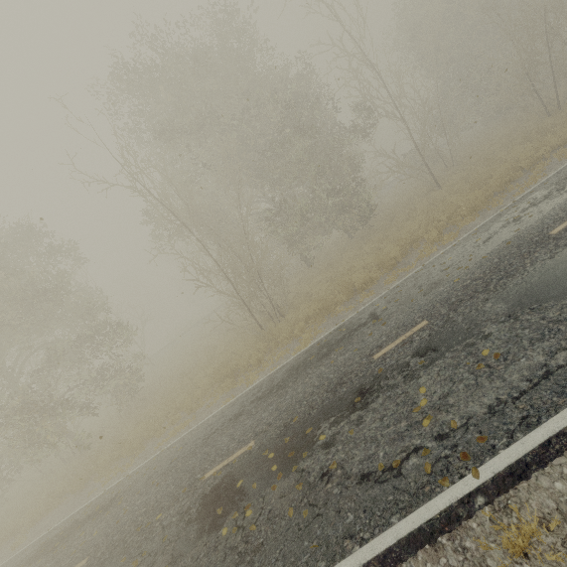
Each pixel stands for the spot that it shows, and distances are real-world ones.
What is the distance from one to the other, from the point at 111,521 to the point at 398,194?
96.5 feet

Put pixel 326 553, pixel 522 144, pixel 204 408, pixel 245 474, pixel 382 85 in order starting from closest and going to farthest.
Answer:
pixel 326 553, pixel 245 474, pixel 204 408, pixel 522 144, pixel 382 85

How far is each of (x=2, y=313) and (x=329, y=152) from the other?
19.2 m

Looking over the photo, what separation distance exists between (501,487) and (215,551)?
4.66m

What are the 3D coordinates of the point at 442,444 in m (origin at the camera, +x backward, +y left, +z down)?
(-4.52, -2.27, 2.29)

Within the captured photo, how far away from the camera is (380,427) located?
550cm

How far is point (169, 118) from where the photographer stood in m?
17.3

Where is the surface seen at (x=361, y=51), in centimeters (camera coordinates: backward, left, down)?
(-1843, -466, -1378)

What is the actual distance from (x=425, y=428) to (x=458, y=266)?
5.47m

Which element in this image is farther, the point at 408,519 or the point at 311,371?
the point at 311,371

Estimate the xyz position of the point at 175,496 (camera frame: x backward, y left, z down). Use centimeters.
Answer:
(-784, 260, 514)

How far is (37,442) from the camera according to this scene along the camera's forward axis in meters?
14.7

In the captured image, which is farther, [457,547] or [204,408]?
[204,408]

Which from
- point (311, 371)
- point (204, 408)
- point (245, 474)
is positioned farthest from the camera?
point (204, 408)

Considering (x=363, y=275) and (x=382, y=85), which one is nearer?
(x=363, y=275)

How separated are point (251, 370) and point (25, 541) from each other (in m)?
10.9

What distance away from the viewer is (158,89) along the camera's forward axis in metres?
17.3

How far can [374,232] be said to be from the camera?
68.7 ft

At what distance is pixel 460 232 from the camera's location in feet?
38.4

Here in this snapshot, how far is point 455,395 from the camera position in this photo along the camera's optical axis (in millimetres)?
5067

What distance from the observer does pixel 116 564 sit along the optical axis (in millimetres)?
7006

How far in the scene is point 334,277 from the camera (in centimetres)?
1754
